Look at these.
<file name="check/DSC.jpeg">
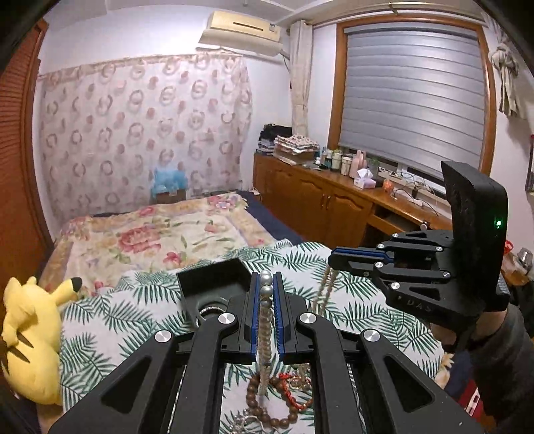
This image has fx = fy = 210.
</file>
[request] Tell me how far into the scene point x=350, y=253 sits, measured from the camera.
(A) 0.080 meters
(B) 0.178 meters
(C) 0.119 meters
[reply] (B)
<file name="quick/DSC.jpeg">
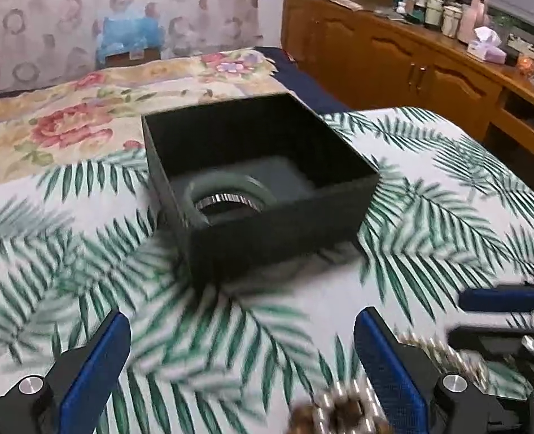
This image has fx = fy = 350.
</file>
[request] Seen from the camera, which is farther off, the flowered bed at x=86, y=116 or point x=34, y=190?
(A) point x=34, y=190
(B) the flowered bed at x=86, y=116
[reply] (B)
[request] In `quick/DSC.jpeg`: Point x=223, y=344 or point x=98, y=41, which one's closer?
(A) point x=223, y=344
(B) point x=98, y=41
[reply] (A)
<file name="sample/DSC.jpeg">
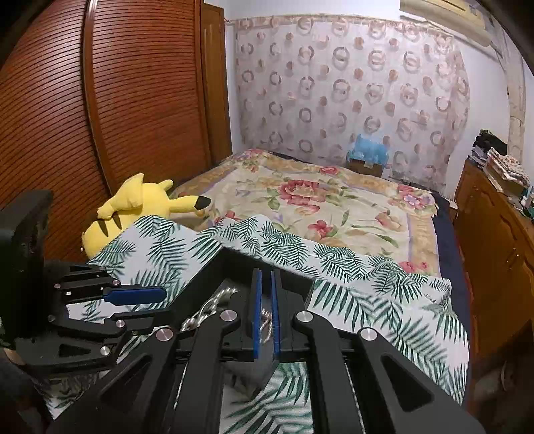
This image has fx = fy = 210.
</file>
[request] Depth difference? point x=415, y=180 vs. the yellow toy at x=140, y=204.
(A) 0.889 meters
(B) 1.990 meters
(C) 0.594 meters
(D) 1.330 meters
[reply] (A)
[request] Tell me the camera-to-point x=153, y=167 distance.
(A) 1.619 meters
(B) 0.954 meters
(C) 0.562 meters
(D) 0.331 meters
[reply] (B)
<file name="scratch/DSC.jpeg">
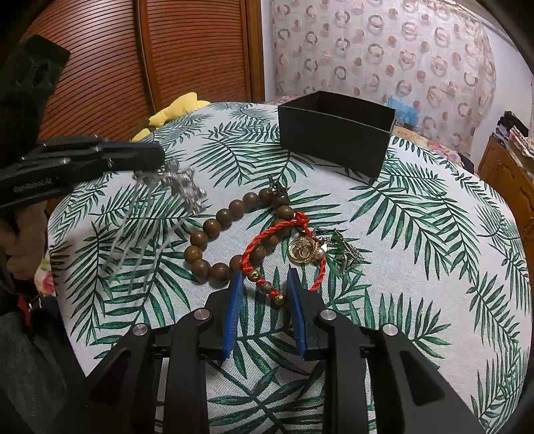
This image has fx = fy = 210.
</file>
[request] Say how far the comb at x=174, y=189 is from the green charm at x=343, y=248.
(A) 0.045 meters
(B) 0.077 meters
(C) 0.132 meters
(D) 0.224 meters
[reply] (C)
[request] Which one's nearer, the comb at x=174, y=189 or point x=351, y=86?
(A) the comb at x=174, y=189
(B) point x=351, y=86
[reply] (A)
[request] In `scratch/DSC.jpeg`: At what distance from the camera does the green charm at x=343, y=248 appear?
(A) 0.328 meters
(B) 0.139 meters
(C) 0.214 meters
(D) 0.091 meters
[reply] (B)
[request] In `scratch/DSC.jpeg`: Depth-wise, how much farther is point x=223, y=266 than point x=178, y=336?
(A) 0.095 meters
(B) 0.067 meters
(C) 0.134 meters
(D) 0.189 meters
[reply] (B)
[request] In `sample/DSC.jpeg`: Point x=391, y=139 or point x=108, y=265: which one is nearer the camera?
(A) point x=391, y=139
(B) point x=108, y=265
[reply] (B)
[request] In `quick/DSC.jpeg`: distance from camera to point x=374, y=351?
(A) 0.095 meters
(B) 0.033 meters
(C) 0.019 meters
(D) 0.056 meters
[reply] (A)
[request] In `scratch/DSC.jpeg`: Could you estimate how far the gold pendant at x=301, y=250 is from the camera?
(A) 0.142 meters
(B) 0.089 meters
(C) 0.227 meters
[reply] (A)
